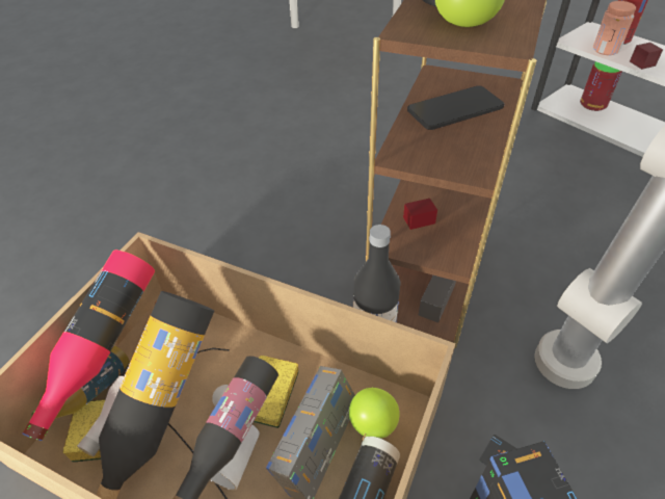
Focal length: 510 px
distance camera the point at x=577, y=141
About 139.3 cm.

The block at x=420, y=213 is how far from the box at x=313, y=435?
About 39.9 cm apart.

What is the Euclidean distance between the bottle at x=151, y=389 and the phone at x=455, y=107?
Somewhere around 63.3 cm.

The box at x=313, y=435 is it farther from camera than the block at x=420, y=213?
nope

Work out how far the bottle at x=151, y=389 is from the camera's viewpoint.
74.5 cm.

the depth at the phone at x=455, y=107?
Maybe 81.1 cm.

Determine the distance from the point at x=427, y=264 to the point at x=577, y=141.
Around 81.8 cm.

